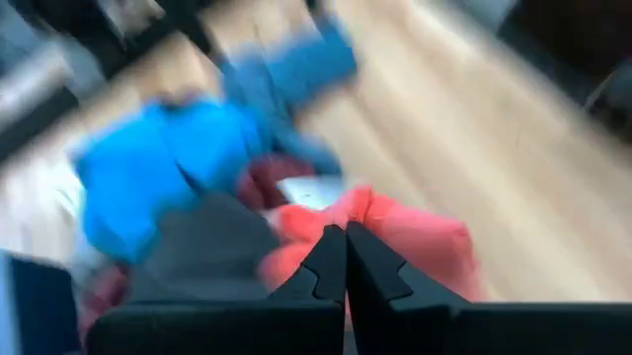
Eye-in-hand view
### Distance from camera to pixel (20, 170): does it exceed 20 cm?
yes

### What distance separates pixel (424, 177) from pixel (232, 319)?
around 28.0 cm

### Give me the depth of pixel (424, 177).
around 29.3 cm

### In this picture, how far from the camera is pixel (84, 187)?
around 31.9 cm

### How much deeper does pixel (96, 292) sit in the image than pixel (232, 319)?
around 26.6 cm

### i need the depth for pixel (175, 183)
around 28.6 cm

